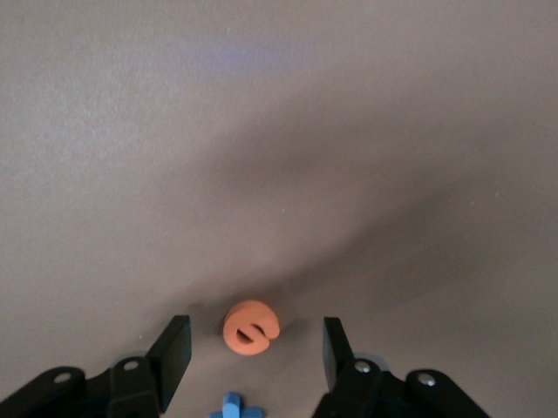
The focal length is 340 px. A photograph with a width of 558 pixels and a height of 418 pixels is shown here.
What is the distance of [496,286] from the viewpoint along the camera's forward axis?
0.583 feet

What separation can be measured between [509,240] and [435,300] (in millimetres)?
48

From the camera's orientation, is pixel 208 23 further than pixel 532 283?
No

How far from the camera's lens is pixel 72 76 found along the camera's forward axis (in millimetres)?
140

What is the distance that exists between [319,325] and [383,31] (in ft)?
0.47

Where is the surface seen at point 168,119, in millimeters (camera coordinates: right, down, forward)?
(-49, -40, 147)

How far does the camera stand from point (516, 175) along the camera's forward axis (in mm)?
164

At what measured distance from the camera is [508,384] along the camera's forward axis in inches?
7.60

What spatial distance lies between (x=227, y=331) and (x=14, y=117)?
133mm

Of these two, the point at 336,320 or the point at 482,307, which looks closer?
the point at 336,320

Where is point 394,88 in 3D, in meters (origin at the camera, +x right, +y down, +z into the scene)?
(0.051, -0.055, 0.151)

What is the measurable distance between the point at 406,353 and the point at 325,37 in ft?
0.54

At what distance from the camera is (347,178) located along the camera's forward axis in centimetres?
15.9

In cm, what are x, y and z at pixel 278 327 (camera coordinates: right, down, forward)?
(-0.1, 5.8, 16.6)

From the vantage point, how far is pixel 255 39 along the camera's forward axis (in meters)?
0.14

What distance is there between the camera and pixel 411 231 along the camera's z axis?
0.17m

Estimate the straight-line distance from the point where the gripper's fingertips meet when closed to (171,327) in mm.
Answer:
43

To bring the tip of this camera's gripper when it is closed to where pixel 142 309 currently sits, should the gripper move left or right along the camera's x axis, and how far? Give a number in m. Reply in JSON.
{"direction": "left", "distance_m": 0.058}

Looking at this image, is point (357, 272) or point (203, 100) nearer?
point (203, 100)

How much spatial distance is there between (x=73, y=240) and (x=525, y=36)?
0.23 m

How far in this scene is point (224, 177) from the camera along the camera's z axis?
0.507 feet

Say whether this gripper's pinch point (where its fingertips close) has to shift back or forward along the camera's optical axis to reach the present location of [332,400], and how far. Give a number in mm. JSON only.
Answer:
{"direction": "back", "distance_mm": 74}

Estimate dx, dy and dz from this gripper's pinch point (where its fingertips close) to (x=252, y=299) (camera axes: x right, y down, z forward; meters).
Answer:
(-0.004, -0.015, 0.006)

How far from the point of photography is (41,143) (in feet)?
0.48

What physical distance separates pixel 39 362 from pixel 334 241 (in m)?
0.16
